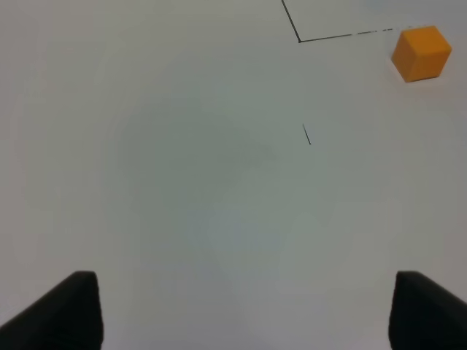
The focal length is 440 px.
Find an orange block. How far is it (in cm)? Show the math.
Location: (422, 51)
Edges: (392, 59), (451, 48)
Size in the image = sqrt((451 - 392)**2 + (59 - 48)**2) = 60 px
Actual size ~ 6.1 cm
Depth = focal length * actual size / size in the image = 440 * 6.1 / 60 = 44.7 cm
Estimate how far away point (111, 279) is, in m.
0.339
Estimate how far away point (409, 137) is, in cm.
42.4
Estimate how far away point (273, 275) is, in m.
0.340
